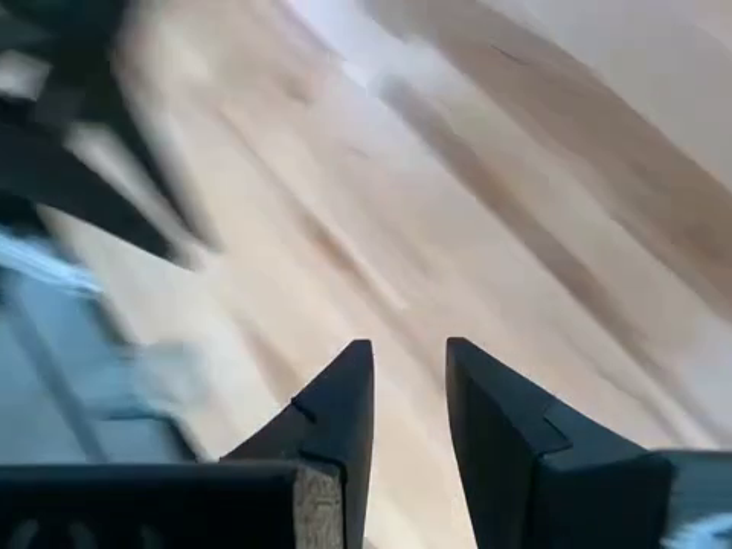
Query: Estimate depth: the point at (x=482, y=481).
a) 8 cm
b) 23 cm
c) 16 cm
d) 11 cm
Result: a
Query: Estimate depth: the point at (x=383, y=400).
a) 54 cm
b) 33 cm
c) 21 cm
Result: b
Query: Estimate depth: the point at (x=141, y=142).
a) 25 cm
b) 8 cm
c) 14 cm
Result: c
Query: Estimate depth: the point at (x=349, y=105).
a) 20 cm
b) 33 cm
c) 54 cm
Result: b
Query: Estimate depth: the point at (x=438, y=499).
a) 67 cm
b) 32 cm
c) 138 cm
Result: b
